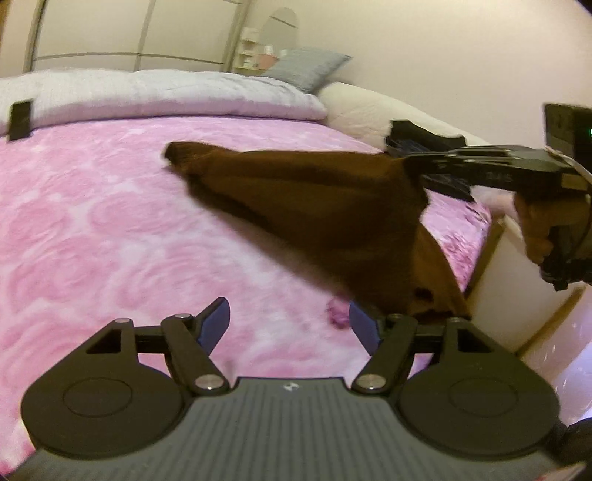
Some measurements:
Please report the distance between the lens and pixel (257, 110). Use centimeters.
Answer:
106 cm.
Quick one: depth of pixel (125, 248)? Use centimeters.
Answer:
23 cm.
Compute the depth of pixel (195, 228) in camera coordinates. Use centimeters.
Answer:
30 cm.
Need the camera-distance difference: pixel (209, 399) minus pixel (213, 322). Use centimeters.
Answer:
-6 cm.
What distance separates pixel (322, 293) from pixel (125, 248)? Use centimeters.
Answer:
20 cm.
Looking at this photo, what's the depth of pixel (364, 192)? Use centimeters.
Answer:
22 cm.
